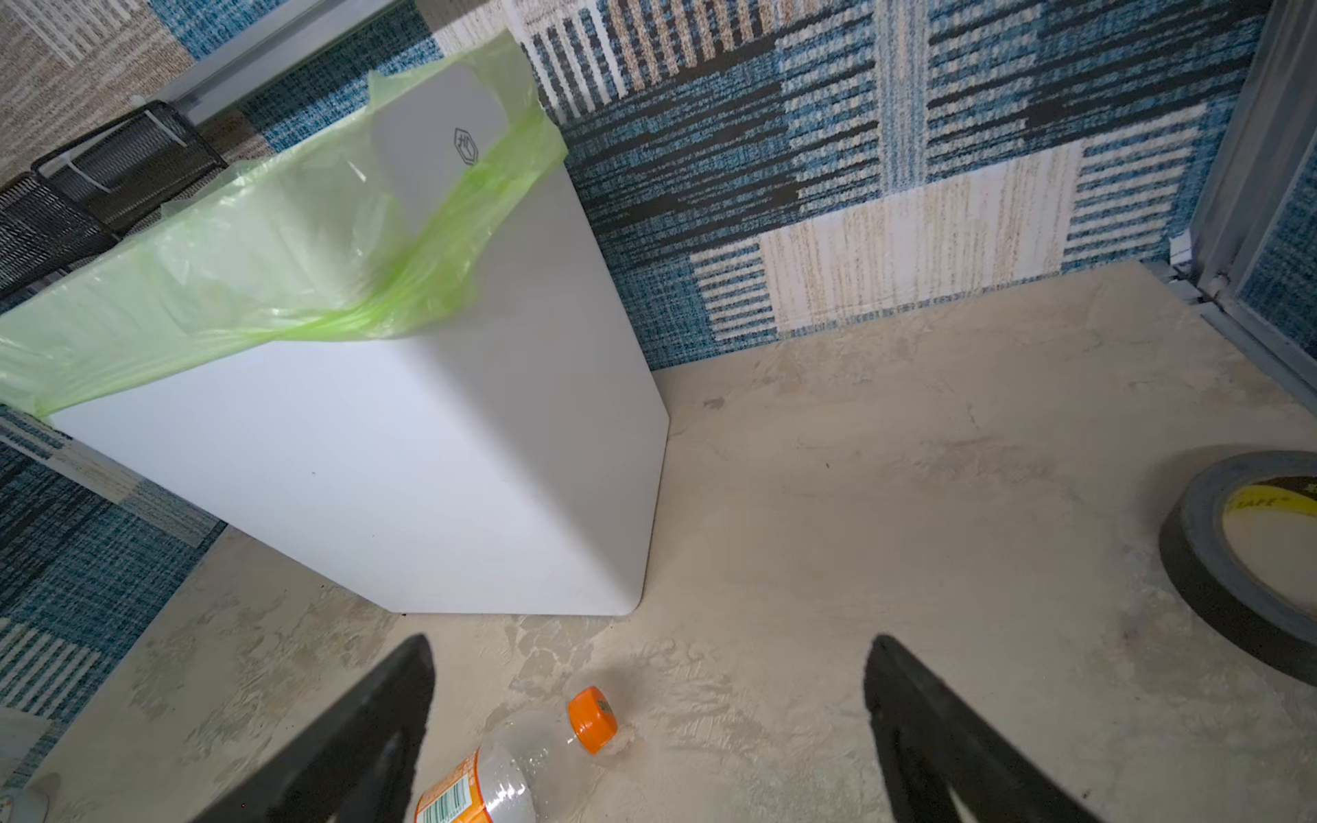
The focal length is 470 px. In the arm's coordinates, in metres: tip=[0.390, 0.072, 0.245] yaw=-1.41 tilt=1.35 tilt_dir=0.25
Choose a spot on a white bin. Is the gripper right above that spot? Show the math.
White bin: pixel (446, 464)
Going straight down, the gripper lands: below the picture
Error right in the picture ≈ -0.117 m
Error up in the picture ≈ 0.118 m
Picture right, in the arm's axes = (cos(yaw), sin(yaw)) = (cos(-1.41), sin(-1.41)) = (0.160, -0.987)
Picture up, in the arm's axes = (-sin(yaw), cos(yaw)) = (0.987, 0.160)
Move = error right × picture right + error up × picture up = -0.117 × (0.160, -0.987) + 0.118 × (0.987, 0.160) = (0.098, 0.134) m
Goal = tip + move = (0.390, 0.072) + (0.098, 0.134) = (0.488, 0.206) m
Distance to move = √(0.098² + 0.134²) = 0.166 m
Lined up (within 0.02 m)? 0.166 ≥ 0.02, so no
